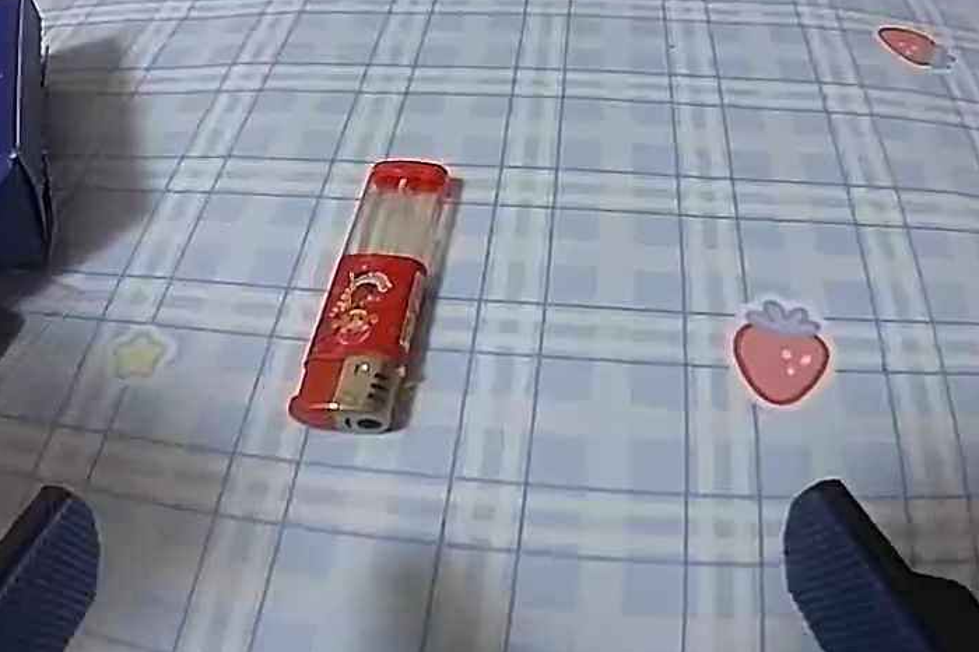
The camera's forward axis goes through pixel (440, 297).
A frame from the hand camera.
camera frame is x forward, y right, z up. where is the lighter, in cm?
Answer: (20.8, -1.6, -1.0)
